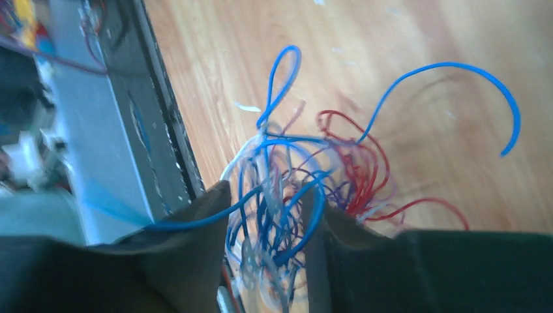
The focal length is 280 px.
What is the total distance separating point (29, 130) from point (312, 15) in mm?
1097

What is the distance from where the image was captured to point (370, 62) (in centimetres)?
17.7

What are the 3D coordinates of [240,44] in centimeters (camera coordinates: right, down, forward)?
(-2.9, -9.9, 25.1)

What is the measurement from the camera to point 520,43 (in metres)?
0.130

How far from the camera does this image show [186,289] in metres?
0.073

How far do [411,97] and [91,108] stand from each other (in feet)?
1.896

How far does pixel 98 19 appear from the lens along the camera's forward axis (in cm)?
43.9

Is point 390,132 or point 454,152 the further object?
point 390,132

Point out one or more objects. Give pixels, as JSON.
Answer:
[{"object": "cables", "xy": [293, 177]}]

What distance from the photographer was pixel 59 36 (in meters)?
0.603

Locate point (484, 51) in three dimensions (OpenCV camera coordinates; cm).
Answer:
(10.6, -5.2, 13.9)

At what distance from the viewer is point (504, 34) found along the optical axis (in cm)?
13.3

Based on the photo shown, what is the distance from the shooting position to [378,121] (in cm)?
18.0

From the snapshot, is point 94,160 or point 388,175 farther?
point 94,160

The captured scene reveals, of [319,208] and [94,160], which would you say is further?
[94,160]

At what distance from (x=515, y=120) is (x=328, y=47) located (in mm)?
116

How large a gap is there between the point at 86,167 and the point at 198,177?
440 mm

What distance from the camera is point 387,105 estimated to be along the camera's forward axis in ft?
0.573
